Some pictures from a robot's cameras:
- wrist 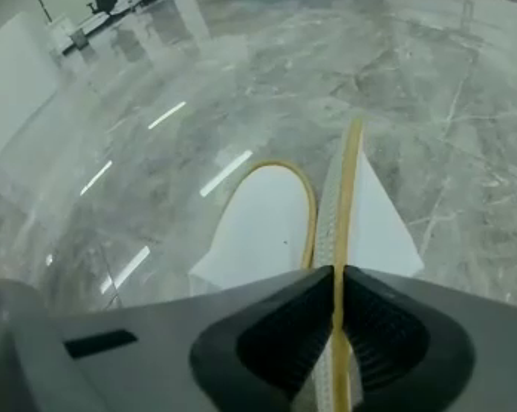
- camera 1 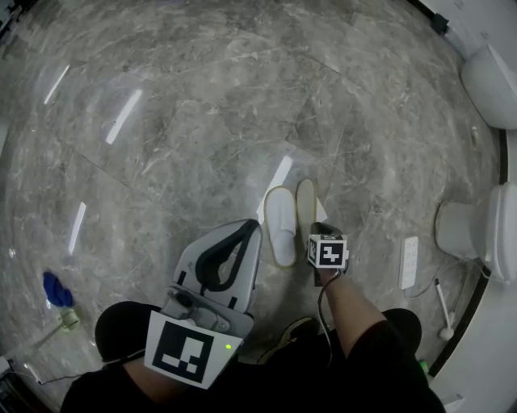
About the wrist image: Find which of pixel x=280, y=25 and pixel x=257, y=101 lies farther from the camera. Pixel x=280, y=25.
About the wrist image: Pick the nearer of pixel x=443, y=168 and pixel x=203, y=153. Pixel x=443, y=168.
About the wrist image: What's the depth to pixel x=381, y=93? 26.3 cm.
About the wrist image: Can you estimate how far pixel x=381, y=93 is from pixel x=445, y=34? 31.8 cm.
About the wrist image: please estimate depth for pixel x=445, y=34 28.5 cm.
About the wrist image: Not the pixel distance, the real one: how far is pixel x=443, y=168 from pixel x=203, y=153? 31.1 cm.
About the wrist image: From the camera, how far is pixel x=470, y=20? 28.7 cm.
